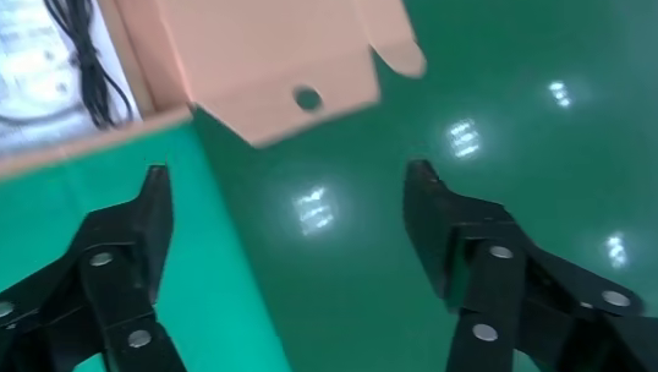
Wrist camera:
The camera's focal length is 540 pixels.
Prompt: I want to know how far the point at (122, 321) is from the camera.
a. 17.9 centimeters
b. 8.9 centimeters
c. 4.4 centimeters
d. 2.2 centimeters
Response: b

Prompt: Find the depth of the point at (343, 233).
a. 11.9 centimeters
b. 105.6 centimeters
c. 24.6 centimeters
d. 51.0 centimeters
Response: d

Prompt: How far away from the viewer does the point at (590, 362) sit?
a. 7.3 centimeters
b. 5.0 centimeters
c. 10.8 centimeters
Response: c

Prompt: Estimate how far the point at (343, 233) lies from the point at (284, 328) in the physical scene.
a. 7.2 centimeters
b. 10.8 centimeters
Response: b

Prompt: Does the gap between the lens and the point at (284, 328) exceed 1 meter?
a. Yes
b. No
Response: b

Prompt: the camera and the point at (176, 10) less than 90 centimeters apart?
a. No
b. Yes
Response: b

